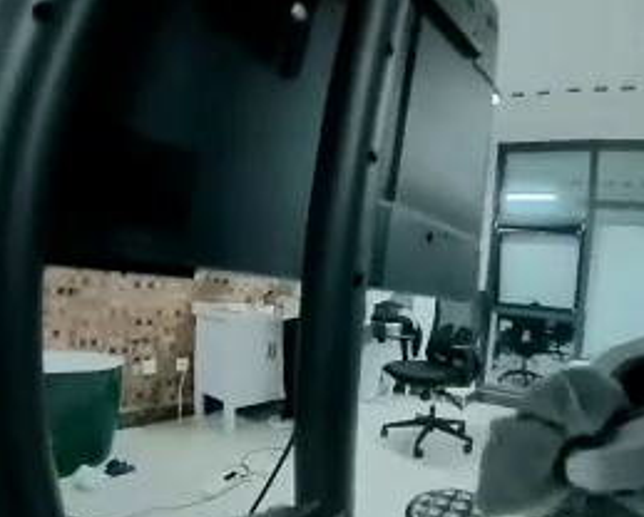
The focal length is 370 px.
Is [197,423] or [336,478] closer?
[336,478]

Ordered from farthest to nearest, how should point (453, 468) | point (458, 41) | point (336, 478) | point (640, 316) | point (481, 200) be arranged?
point (640, 316), point (453, 468), point (481, 200), point (458, 41), point (336, 478)

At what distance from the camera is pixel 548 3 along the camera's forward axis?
1.942 meters

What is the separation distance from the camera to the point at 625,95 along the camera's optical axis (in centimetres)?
248.0

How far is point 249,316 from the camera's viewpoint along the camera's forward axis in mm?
2780

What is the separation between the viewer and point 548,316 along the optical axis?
10.051 feet

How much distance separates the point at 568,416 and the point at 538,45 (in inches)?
126.27

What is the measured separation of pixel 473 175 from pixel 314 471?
57.2 centimetres

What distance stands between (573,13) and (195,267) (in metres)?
2.842

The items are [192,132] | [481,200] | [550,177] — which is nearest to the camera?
[192,132]

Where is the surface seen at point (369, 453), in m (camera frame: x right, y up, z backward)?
(0.240, -1.239, -2.215)

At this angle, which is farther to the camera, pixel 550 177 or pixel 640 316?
pixel 550 177

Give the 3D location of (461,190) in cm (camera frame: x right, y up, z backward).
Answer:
(22.9, 12.3, -61.5)

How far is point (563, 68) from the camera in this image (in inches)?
99.98

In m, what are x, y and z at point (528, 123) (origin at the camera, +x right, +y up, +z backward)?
(1.901, 1.415, -3.261)

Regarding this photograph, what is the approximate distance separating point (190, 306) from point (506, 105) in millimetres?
3266

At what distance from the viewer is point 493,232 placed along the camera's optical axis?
3.504 m

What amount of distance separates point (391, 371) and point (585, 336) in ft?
6.502

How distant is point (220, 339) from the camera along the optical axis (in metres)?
2.683

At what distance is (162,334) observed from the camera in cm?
265.5

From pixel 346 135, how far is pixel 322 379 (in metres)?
0.179

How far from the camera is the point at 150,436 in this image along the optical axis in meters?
2.307

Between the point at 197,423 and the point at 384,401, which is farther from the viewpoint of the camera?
the point at 384,401
